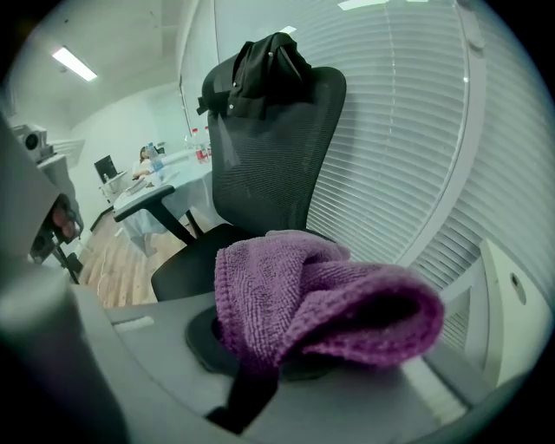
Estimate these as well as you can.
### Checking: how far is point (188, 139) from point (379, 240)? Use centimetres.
Close to 111.8 cm.

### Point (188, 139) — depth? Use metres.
Approximately 0.687 m.

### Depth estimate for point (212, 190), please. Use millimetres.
Around 548 mm.

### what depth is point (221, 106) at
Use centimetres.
Roughly 35.9 cm.

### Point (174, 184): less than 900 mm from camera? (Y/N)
Y

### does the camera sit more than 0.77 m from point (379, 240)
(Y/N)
N

